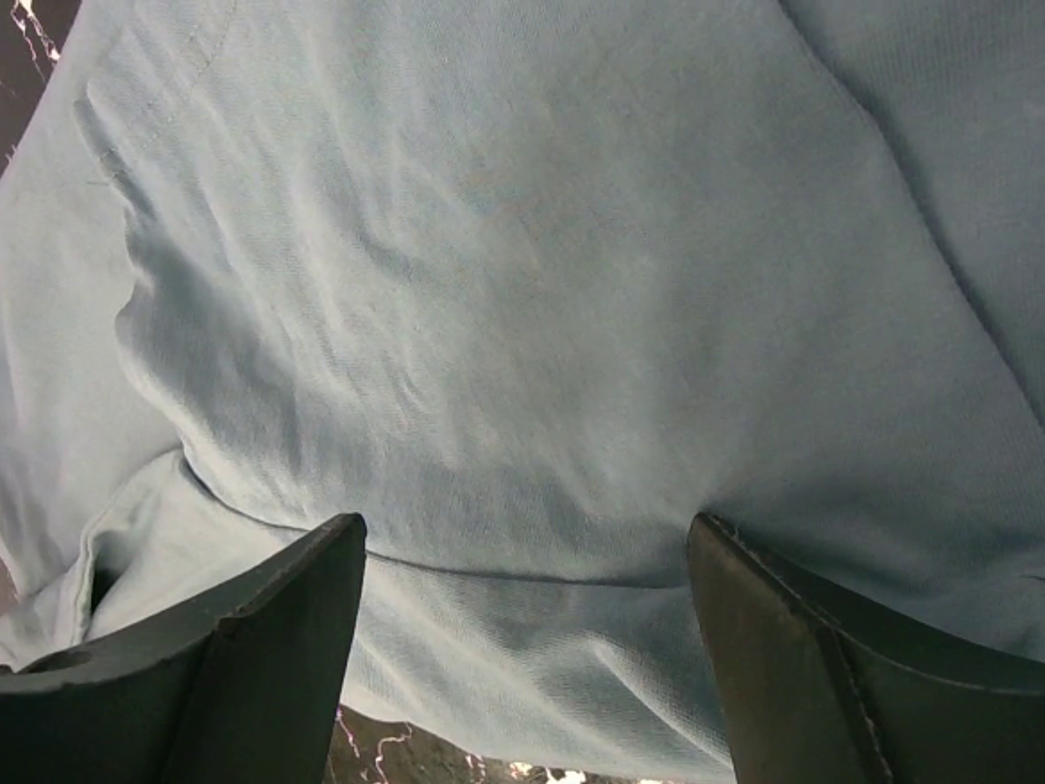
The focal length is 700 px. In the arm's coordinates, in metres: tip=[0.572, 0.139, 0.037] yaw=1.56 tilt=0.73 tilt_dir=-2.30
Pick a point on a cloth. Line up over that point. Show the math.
Cloth: pixel (528, 285)
Spot straight below the gripper: (550, 509)
Error right in the picture ≈ -0.008 m
Error up in the picture ≈ 0.049 m
Picture right, in the arm's axes = (cos(yaw), sin(yaw)) = (cos(1.56), sin(1.56)) = (0.011, 1.000)
Picture up, in the arm's axes = (-sin(yaw), cos(yaw)) = (-1.000, 0.011)
Move = error right · picture right + error up · picture up = -0.008 · (0.011, 1.000) + 0.049 · (-1.000, 0.011) = (-0.049, -0.007) m
Target = tip + move = (0.572, 0.139) + (-0.049, -0.007) = (0.523, 0.132) m
Length of the move = √((-0.049)² + (-0.007)²) = 0.049 m
Lined up already (within 0.02 m)? 0.049 ≥ 0.02, so no
